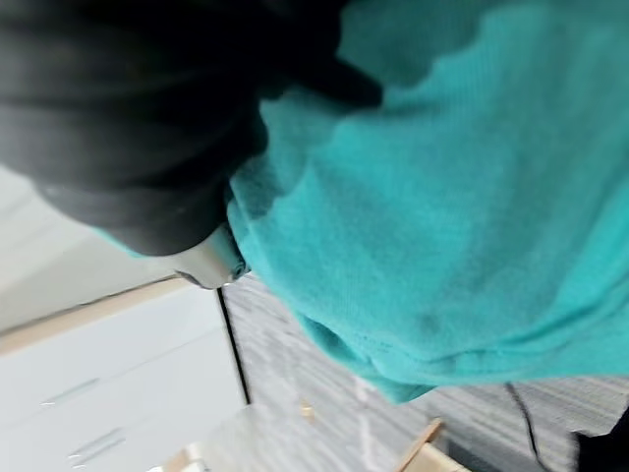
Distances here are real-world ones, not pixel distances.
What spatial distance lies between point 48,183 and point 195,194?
37 millimetres

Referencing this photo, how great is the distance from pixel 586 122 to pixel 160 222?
0.14 meters

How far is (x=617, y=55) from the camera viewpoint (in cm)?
8.6

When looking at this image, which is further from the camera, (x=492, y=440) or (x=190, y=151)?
(x=492, y=440)

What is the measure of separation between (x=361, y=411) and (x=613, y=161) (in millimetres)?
1261

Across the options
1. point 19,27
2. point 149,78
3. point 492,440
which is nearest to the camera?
point 19,27

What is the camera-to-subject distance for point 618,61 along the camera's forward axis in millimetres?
86

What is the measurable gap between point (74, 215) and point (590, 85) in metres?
0.16

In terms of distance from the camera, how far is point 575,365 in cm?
11.5

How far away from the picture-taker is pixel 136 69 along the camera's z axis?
0.260ft

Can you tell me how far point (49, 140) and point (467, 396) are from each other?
104.7 cm

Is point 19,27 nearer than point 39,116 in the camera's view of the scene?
Yes

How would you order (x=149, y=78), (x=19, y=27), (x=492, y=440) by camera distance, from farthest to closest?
(x=492, y=440)
(x=149, y=78)
(x=19, y=27)

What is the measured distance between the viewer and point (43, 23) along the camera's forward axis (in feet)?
0.17

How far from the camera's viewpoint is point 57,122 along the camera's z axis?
0.320ft

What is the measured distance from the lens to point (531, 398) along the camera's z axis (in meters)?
0.74

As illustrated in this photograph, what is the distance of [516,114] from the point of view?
9.3 centimetres

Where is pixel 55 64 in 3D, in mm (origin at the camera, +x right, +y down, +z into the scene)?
(-69, -50, 80)

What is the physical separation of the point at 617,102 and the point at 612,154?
0.052ft

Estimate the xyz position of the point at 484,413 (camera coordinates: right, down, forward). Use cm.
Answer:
(49.7, 46.5, 83.0)

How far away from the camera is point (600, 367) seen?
11.6 cm

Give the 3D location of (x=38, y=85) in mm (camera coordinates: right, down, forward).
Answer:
(-81, -49, 88)
